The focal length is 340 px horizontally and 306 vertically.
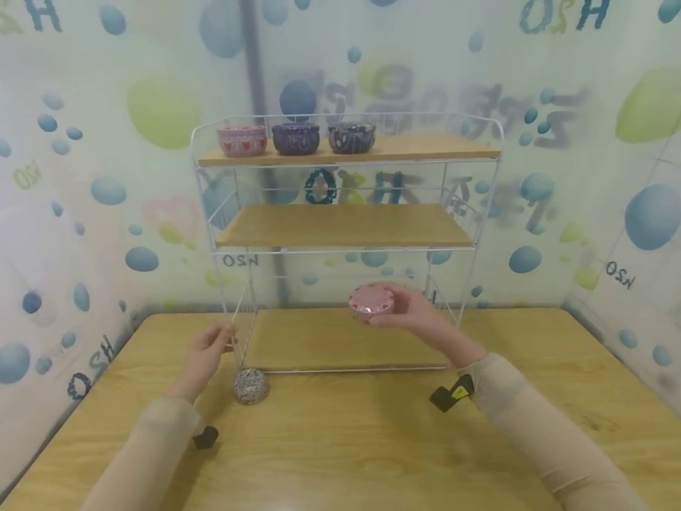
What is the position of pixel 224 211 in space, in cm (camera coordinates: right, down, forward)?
(-22.2, -9.3, 63.5)

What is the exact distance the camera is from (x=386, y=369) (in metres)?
0.629

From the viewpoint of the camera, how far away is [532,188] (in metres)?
0.683

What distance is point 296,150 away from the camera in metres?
0.419

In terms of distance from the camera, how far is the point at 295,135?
1.345 ft

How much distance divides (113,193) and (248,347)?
0.426 meters

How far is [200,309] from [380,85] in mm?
655

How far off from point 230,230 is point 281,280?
26.9 centimetres

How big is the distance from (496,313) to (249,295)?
0.575 m

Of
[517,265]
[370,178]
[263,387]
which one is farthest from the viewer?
[517,265]

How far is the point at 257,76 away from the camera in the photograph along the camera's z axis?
0.557 metres

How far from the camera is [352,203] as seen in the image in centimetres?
68.8

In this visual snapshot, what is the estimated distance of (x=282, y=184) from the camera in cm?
65.1

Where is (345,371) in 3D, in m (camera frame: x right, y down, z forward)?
(0.009, 0.240, 0.628)

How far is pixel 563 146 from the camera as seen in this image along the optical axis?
646 millimetres

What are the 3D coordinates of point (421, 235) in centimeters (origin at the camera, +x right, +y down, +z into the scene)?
(12.5, -3.5, 52.8)

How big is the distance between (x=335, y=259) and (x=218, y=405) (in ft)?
1.307

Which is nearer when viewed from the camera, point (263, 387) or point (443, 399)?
point (443, 399)

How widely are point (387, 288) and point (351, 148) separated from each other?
0.701ft

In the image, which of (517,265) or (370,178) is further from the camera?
(517,265)

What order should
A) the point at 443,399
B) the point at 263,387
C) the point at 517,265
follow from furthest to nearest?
the point at 517,265, the point at 263,387, the point at 443,399

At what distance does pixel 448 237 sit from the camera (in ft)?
1.712

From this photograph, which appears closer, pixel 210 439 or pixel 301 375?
pixel 210 439
